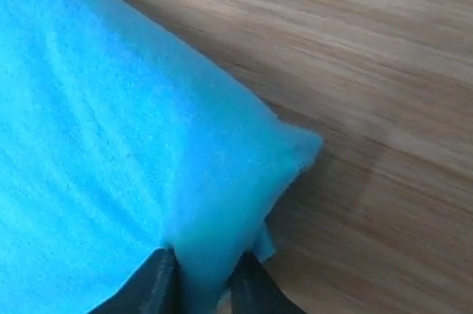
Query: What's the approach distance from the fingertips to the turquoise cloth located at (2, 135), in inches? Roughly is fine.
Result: About 2 in.
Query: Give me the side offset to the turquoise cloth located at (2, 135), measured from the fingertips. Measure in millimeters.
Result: Left: 64 mm.
